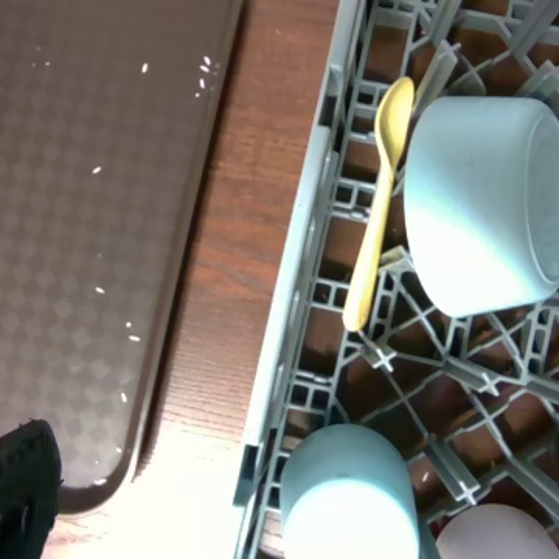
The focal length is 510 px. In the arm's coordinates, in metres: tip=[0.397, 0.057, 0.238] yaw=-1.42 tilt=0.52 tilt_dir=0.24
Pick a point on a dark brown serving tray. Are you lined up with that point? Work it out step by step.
Dark brown serving tray: pixel (13, 115)
Going straight down, the gripper lands at: (317, 361)
Error right in the picture ≈ -0.218 m
Error up in the picture ≈ 0.172 m
Picture right, in the arm's axes = (cos(yaw), sin(yaw)) = (cos(-1.42), sin(-1.42)) = (0.150, -0.989)
Picture up, in the arm's axes = (-sin(yaw), cos(yaw)) = (0.989, 0.150)
Move = error right · picture right + error up · picture up = -0.218 · (0.150, -0.989) + 0.172 · (0.989, 0.150) = (0.137, 0.241) m
Target = tip + move = (0.397, 0.057) + (0.137, 0.241) = (0.534, 0.298) m
Length of the move = √(0.137² + 0.241²) = 0.277 m
Lined up (within 0.02 m)? 0.277 ≥ 0.02, so no
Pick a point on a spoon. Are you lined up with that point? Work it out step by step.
Spoon: pixel (392, 118)
Going straight down, the gripper lands at: (317, 361)
Error right in the picture ≈ 0.046 m
Error up in the picture ≈ 0.151 m
Picture right, in the arm's axes = (cos(yaw), sin(yaw)) = (cos(-1.42), sin(-1.42)) = (0.150, -0.989)
Picture up, in the arm's axes = (-sin(yaw), cos(yaw)) = (0.989, 0.150)
Move = error right · picture right + error up · picture up = 0.046 · (0.150, -0.989) + 0.151 · (0.989, 0.150) = (0.156, -0.023) m
Target = tip + move = (0.397, 0.057) + (0.156, -0.023) = (0.553, 0.034) m
Length of the move = √(0.156² + (-0.023)²) = 0.158 m
Lined up (within 0.02 m)? 0.158 ≥ 0.02, so no
